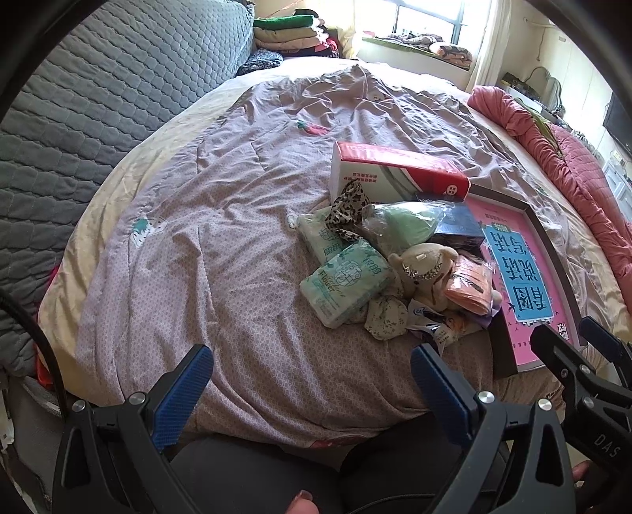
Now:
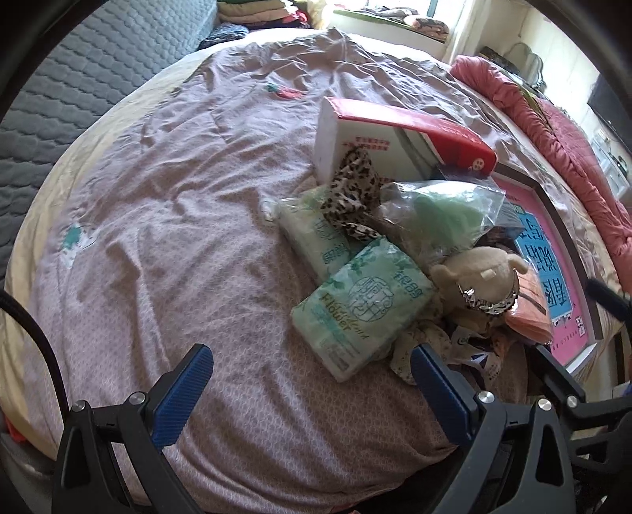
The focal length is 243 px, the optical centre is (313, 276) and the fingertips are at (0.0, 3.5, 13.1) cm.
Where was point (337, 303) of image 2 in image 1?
[328, 276]
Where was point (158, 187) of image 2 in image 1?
[212, 199]
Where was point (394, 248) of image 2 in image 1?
[366, 244]
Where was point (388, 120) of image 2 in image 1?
[376, 160]
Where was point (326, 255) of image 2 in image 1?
[326, 250]
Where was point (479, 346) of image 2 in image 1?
[434, 319]
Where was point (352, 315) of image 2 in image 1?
[336, 282]
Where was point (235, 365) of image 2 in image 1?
[260, 312]
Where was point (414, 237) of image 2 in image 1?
[386, 240]
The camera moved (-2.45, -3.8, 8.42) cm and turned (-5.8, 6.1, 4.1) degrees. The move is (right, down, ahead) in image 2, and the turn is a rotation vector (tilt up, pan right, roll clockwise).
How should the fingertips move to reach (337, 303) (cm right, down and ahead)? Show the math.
Same point in image 1: (328, 276)
Lens distortion: small
Corrected for the turn = (328, 276) rotated by (5.8, -6.1, -4.1) degrees = (301, 251)
Shift in y = 251 - 303 = -52 px
Pixels from centre = 251 - 276 = -25 px
Depth = (focal length · move down - pixels from centre · move ahead) / shift = (243 · (-3.8) - (-25) · 8.42) / (-52) = (-923.4 - (-210.5)) / (-52) = -712.9 / (-52) = 13.7 cm
Right of the camera = (x - centre x) · depth / focal length = (337 - 313) · 13.7 / 243 = 1.4 cm
Down from the camera = (y - centre y) · depth / focal length = (303 - 276) · 13.7 / 243 = 1.5 cm
From the fingertips = (right, down, depth) - fingertips = (1.4, 1.5, 13.7) - (0.0, 3.5, 13.1) = (1.4, -2.0, 0.6) cm
Between the fingers? maybe
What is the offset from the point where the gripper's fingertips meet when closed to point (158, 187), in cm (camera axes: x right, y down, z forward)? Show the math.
Same point in image 1: (212, 199)
Lens distortion: too large to triangulate
Estimated depth ≈ 20.2 cm
Right of the camera ≈ -16.1 cm
Down from the camera ≈ -9.2 cm
From the fingertips = (right, down, depth) - fingertips = (-16.1, -9.2, 20.2) - (0.0, 3.5, 13.1) = (-16.1, -12.7, 7.1) cm
Between the fingers? no
